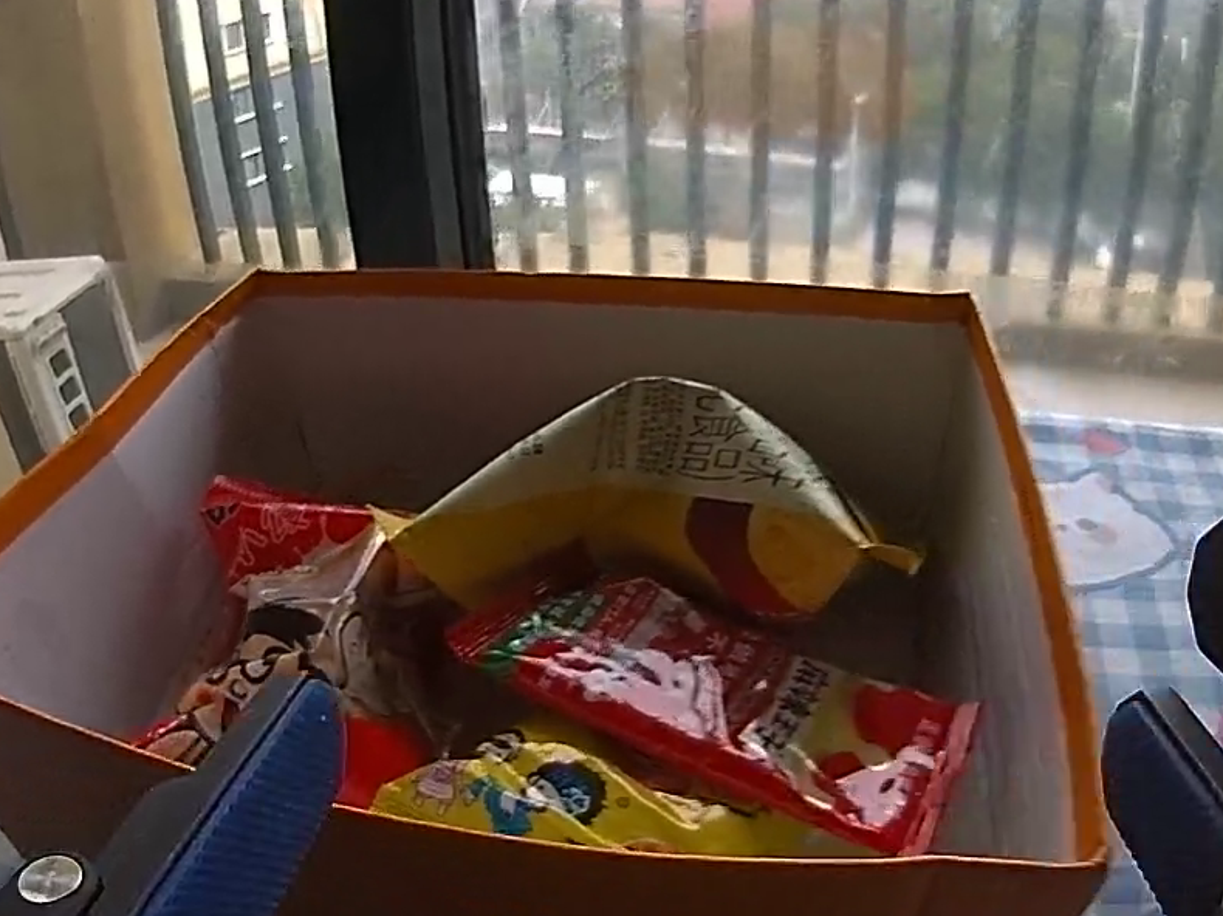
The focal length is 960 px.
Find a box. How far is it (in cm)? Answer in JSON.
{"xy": [53, 632], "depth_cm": 22.8}
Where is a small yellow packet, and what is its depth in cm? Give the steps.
Position in the image: (672, 478)
Opposite edges: (651, 570), (658, 378)
Span in pixels = √((658 - 651)² + (570 - 378)²) = 192 px
True span ≈ 5.4 cm
Depth = focal length × true span / span in pixels = 960 × 5.4 / 192 = 27.0 cm
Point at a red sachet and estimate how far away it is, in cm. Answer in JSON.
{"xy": [774, 729], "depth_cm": 21.4}
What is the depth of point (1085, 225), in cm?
61.5
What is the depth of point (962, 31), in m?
0.560
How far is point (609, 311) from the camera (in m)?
0.336
